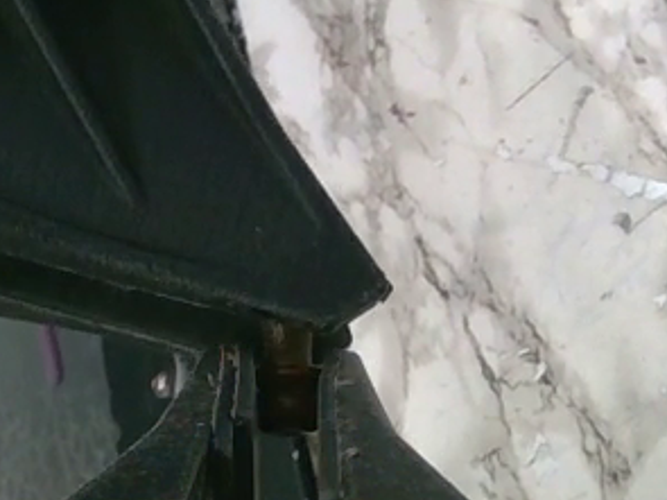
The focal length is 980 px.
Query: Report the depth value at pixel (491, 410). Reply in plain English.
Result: Pixel (491, 410) sits 35.0 cm from the camera.
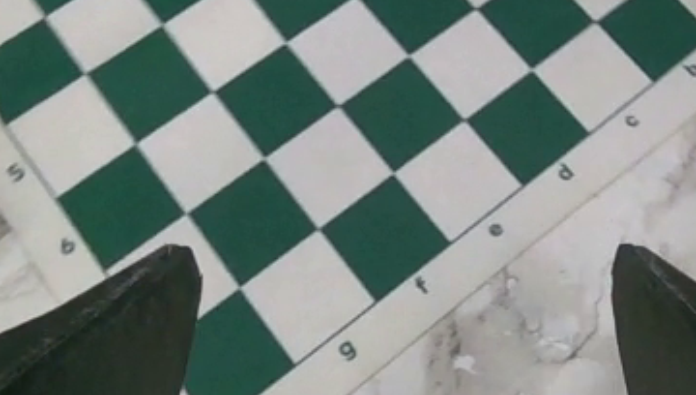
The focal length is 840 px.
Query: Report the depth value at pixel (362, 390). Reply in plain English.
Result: Pixel (362, 390) sits 31.4 cm from the camera.
